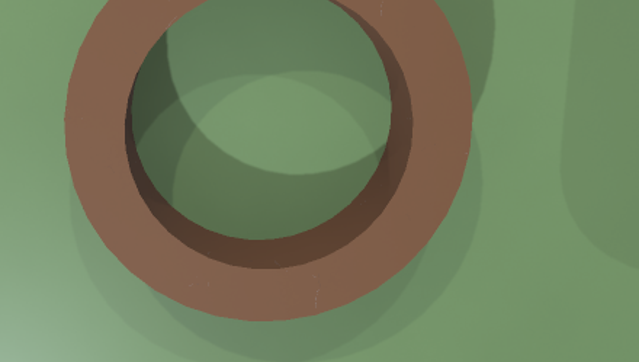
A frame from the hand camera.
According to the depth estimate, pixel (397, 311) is 26 centimeters from the camera.
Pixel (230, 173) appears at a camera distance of 24 centimeters.
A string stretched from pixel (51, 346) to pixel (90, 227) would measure 4 centimeters.
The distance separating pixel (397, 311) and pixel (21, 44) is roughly 14 centimeters.
